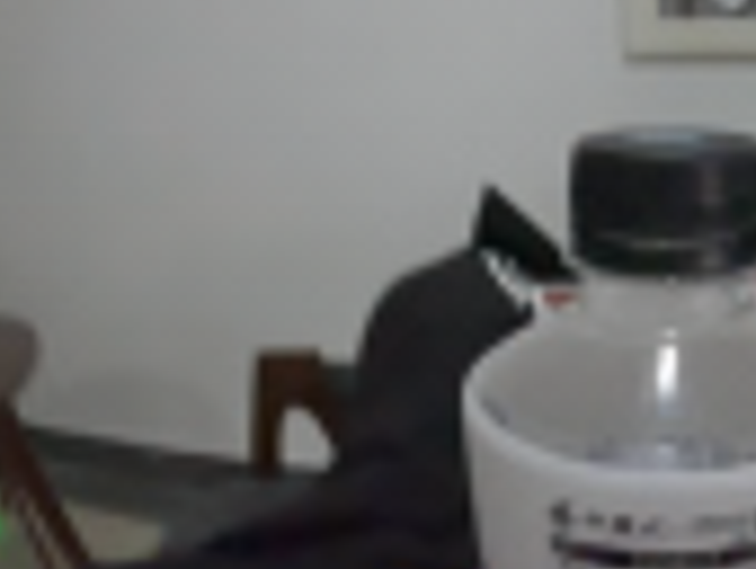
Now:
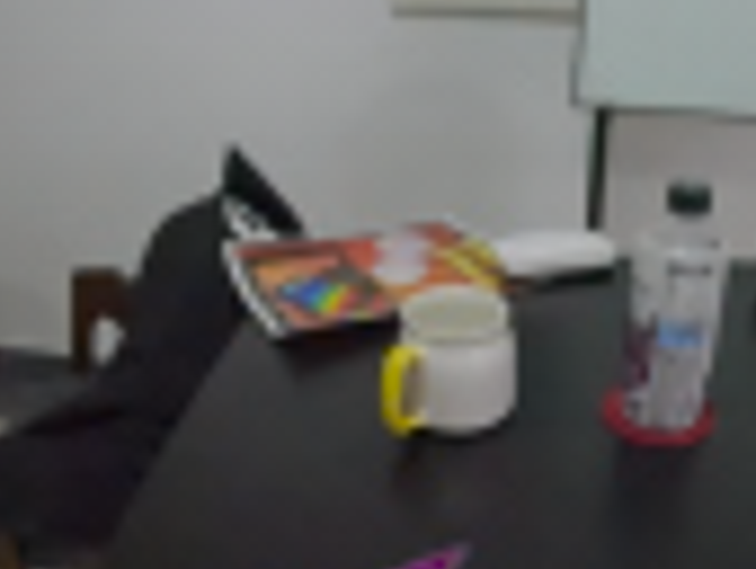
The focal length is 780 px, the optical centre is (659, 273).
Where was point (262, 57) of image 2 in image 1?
[472, 116]
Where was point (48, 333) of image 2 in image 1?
[217, 432]
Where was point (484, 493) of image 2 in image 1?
out of view
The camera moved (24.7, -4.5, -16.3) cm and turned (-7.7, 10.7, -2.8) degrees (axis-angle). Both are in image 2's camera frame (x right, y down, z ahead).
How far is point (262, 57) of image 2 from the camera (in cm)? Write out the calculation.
Same point in image 1: (472, 116)
Lens distortion: too large to triangulate
Estimated depth ~ 141.1 cm
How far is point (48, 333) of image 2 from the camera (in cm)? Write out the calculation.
Same point in image 1: (217, 432)
Lens distortion: too large to triangulate
Estimated depth ~ 158.3 cm
